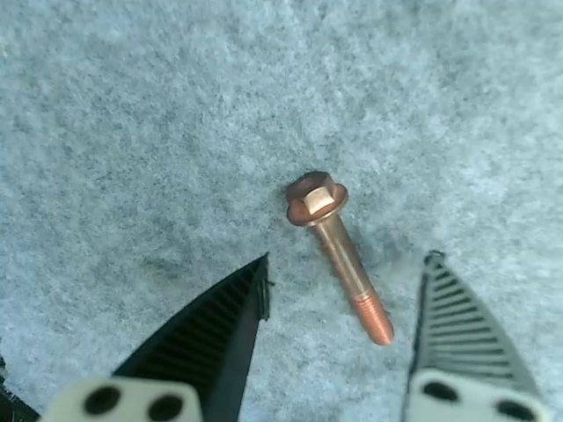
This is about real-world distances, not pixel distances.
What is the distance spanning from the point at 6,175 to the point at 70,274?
0.048 metres

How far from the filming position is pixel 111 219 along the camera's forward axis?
0.156 meters

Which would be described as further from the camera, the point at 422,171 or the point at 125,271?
the point at 125,271

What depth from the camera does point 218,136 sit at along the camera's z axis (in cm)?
13.1

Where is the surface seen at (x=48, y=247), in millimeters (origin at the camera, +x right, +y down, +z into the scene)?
(-99, 16, 169)

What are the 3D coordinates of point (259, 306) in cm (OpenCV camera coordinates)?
(-0.7, 3.0, 12.5)

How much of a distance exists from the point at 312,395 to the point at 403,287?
73 mm

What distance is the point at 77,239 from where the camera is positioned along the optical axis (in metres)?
0.164

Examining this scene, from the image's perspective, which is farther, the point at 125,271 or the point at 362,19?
the point at 125,271

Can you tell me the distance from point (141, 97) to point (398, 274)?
0.107 metres

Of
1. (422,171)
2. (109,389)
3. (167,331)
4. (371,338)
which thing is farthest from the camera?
(371,338)

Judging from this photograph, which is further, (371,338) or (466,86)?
(371,338)

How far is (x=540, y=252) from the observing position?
0.128 metres

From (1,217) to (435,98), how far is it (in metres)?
0.173

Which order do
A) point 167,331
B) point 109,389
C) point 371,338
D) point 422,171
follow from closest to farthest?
1. point 109,389
2. point 167,331
3. point 422,171
4. point 371,338

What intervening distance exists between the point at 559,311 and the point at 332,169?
0.093m

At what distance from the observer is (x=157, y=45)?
0.400 feet

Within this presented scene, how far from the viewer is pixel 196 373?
0.281 ft

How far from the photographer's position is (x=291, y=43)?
11.4 centimetres

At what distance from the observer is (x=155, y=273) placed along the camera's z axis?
165 millimetres

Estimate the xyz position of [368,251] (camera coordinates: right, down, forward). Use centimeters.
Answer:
(3.1, 1.5, 14.0)

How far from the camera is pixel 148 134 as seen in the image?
0.446 feet

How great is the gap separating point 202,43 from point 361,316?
4.19 inches
